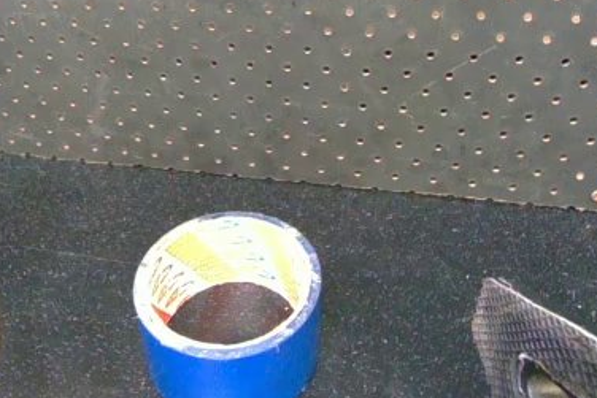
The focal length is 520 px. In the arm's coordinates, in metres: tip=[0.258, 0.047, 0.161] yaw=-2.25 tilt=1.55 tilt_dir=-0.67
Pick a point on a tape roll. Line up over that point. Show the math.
Tape roll: pixel (227, 306)
Where the gripper would land: below the picture
Offset right in the picture ≈ -0.014 m
Offset up in the picture ≈ 0.132 m
Picture right, in the arm's axes = (cos(yaw), sin(yaw)) = (cos(-2.25), sin(-2.25)) = (-0.628, -0.778)
Picture up, in the arm's axes = (-sin(yaw), cos(yaw)) = (0.778, -0.628)
Move = offset right × picture right + offset up × picture up = -0.014 × (-0.628, -0.778) + 0.132 × (0.778, -0.628) = (0.111, -0.072) m
Target = tip + move = (0.258, 0.047) + (0.111, -0.072) = (0.369, -0.025) m
Length of the move = √(0.111² + (-0.072)²) = 0.132 m
Already lined up (within 0.02 m)? 0.132 ≥ 0.02, so no
